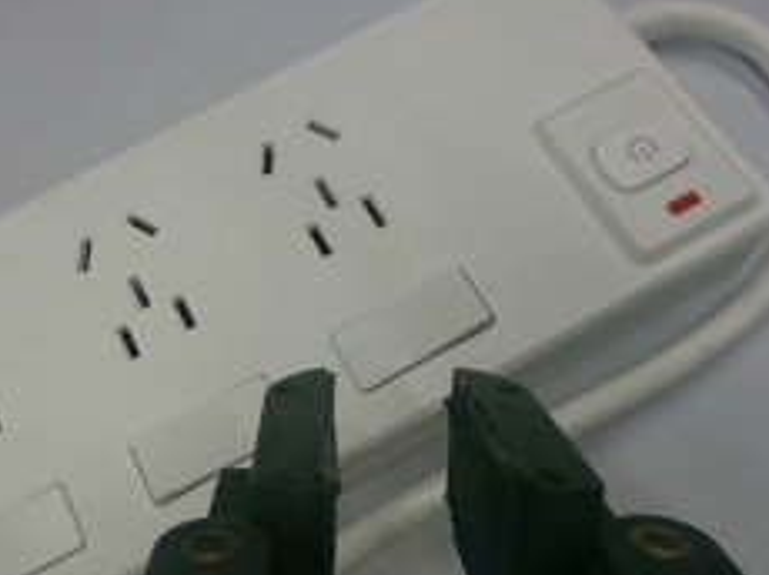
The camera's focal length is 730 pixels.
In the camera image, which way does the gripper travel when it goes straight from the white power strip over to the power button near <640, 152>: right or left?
Right
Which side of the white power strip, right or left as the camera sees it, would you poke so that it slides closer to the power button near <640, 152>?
Left
